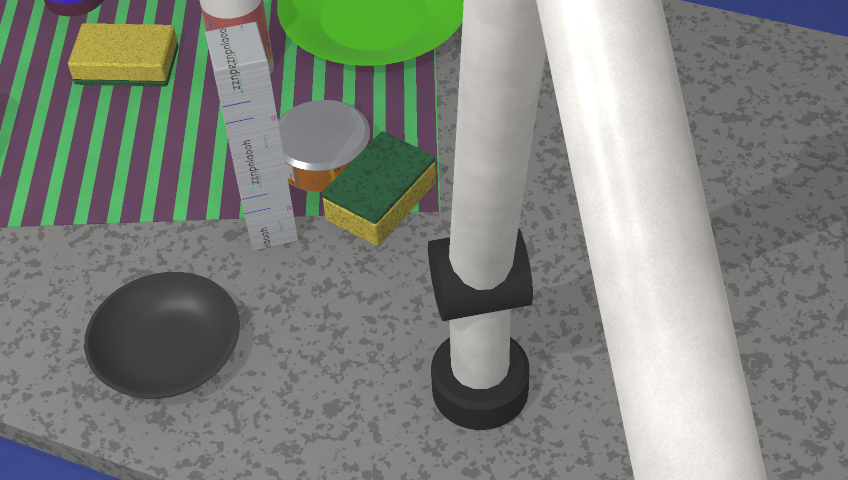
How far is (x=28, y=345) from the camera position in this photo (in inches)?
40.95

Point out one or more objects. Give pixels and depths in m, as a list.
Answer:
- sponge (379, 187): 1.087 m
- box (253, 133): 0.994 m

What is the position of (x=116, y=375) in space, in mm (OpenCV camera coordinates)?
(-234, 103, 1006)

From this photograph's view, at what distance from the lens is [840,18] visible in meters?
2.58

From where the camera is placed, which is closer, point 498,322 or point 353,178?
point 498,322

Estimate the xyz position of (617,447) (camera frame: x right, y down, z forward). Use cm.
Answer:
(14.1, 15.1, 96.2)

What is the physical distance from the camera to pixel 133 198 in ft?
3.73

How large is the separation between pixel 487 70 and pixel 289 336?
44.6 cm

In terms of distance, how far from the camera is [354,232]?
1096mm

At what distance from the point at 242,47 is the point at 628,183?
57.0 centimetres

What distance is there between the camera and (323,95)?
3.970ft

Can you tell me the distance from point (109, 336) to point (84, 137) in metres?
0.24

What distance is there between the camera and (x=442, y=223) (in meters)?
1.11

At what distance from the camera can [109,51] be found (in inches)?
47.98

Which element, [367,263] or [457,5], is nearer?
[367,263]

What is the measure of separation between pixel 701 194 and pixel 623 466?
543mm

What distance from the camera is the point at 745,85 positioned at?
1199mm

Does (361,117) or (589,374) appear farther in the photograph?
(361,117)
